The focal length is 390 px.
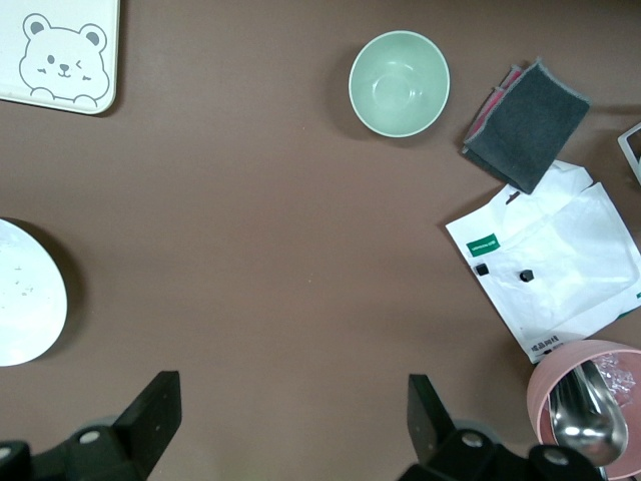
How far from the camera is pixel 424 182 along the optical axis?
20.98 inches

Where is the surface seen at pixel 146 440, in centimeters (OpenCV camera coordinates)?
(-5.5, 6.2, 12.0)

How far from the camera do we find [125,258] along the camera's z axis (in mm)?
557

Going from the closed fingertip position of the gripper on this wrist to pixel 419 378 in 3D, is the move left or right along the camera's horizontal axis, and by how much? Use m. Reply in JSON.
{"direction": "right", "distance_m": 0.046}

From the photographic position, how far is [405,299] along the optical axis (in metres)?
0.570

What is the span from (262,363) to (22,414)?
15.65 inches

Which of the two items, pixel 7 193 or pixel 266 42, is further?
pixel 7 193

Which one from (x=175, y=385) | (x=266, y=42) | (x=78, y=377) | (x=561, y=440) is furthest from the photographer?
(x=78, y=377)

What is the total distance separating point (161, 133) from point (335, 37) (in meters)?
0.261

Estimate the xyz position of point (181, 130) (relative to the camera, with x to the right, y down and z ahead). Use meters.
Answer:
(-0.190, -0.150, 0.518)

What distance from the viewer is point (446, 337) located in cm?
58.3

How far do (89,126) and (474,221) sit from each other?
0.538 meters

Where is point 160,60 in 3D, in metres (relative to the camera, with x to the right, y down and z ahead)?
(-0.211, -0.236, 0.500)

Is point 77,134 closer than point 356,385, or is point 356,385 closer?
point 77,134

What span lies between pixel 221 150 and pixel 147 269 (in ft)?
0.670

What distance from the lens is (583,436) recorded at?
1.746ft

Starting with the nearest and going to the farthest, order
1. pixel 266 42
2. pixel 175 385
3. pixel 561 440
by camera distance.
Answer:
1. pixel 175 385
2. pixel 266 42
3. pixel 561 440

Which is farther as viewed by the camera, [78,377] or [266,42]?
[78,377]

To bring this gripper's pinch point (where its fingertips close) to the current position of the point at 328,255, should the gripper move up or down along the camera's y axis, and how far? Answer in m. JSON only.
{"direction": "up", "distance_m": 0.041}

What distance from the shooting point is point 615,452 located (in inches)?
20.83

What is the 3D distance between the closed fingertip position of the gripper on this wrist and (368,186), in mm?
401

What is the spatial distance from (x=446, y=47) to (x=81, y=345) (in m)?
0.673

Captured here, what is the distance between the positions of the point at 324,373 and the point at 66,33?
1.910 ft

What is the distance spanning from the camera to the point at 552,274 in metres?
0.553

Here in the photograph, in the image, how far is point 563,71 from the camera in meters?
0.501

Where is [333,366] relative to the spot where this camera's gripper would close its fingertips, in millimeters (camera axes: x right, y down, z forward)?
(26, 130, 430)

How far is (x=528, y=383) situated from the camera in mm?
600
